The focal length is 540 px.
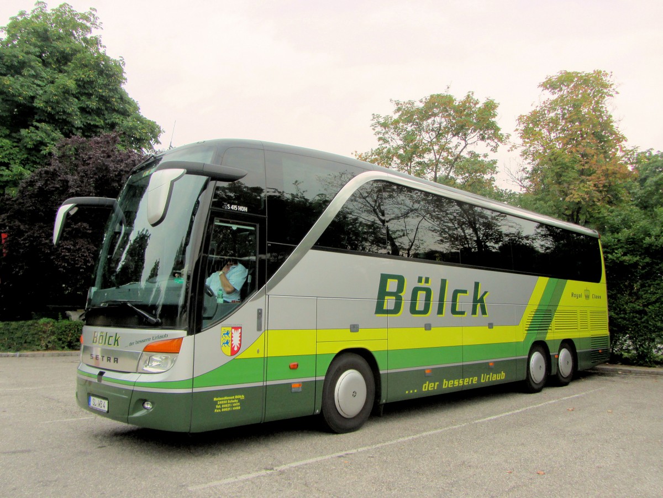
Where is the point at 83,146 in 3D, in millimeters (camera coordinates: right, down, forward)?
(-8715, -3585, 18922)

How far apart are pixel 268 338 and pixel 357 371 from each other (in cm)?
163

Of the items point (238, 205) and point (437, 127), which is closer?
point (238, 205)

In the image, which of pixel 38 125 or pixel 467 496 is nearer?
pixel 467 496

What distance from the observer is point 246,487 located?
487 centimetres

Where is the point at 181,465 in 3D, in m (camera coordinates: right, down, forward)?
(-1.54, 2.22, 5.54)

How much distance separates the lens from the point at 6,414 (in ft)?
26.1

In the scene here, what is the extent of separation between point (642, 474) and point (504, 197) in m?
41.3

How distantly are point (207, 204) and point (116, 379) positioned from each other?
83.8 inches

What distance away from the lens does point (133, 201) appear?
6.64m

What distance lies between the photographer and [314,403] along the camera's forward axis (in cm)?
676

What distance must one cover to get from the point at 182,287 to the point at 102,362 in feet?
4.81

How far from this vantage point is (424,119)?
2791 cm

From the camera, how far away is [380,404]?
7703 mm

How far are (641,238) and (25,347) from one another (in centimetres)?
1944

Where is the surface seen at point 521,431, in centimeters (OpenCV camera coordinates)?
(263, 252, 744)

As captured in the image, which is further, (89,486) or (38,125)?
(38,125)

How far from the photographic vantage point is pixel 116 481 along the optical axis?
195 inches

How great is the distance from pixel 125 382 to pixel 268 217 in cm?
241

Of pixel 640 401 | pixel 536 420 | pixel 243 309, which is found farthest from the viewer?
pixel 640 401

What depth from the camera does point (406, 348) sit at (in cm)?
808

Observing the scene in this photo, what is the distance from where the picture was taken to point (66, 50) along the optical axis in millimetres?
22094

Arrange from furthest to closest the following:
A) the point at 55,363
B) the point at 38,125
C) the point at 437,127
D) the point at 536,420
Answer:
the point at 437,127 > the point at 38,125 > the point at 55,363 > the point at 536,420
